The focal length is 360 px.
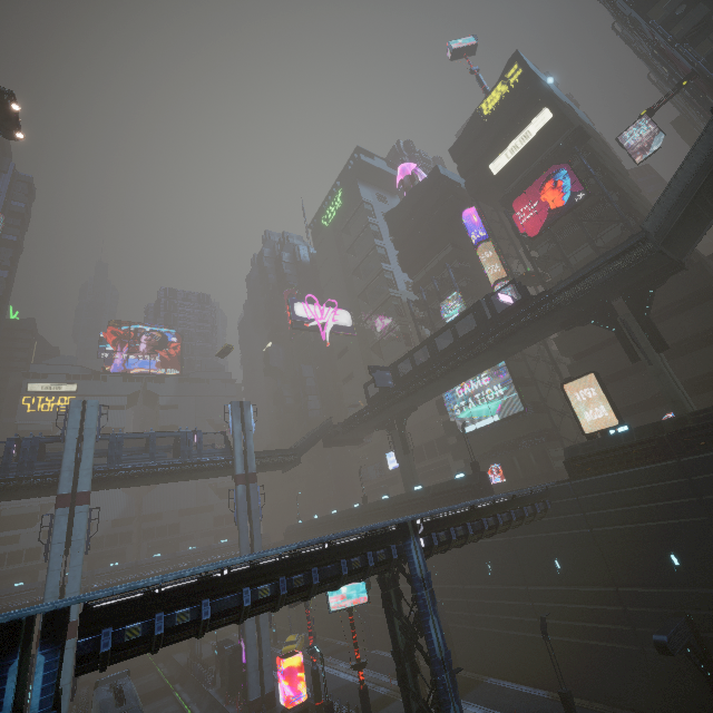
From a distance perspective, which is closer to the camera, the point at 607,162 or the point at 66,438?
the point at 66,438

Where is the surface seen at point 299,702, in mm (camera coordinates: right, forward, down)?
(-4358, 27078, 26274)

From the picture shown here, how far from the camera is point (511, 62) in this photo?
41.5 m

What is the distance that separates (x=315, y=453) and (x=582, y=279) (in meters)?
64.6

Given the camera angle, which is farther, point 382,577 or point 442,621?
point 442,621

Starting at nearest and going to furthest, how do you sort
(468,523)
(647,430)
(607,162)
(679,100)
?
(468,523) → (647,430) → (607,162) → (679,100)

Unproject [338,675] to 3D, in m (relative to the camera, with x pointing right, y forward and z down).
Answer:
(-1.72, 33.31, 29.83)

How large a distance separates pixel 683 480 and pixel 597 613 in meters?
9.69

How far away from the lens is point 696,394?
89.9ft

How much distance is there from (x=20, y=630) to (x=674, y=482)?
27.5 meters

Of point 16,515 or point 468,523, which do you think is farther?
point 16,515

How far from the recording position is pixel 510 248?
5675 centimetres

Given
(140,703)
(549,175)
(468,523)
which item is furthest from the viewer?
(140,703)

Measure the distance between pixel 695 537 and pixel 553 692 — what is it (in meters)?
14.3

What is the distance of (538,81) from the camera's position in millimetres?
38594

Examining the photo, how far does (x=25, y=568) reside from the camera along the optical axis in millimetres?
71000

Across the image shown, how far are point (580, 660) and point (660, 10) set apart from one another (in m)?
49.1

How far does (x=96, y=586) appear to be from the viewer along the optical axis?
152ft

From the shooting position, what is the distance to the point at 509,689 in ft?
81.0

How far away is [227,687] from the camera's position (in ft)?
112

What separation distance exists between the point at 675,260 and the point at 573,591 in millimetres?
21640

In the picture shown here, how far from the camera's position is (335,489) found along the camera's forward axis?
74188 mm

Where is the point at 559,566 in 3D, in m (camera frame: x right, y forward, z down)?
(13.37, 23.44, 13.81)
